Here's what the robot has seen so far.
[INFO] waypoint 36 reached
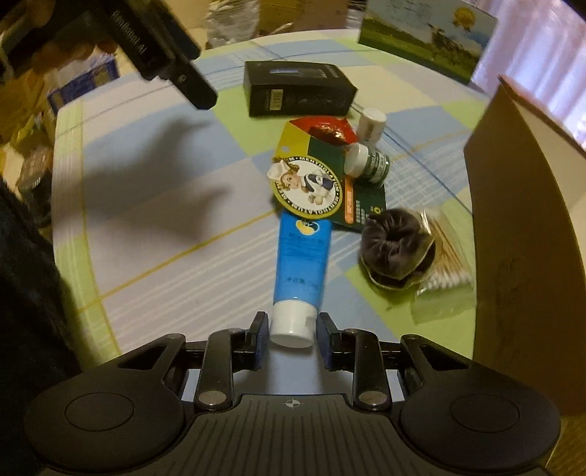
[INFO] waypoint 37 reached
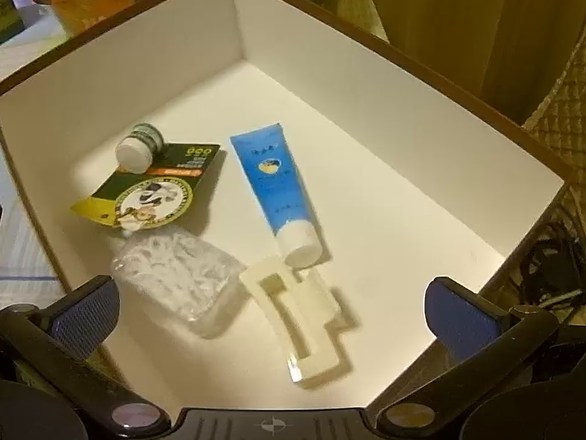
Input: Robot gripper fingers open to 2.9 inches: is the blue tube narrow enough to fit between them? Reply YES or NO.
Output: YES
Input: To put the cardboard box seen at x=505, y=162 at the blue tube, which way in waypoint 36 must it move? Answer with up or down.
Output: down
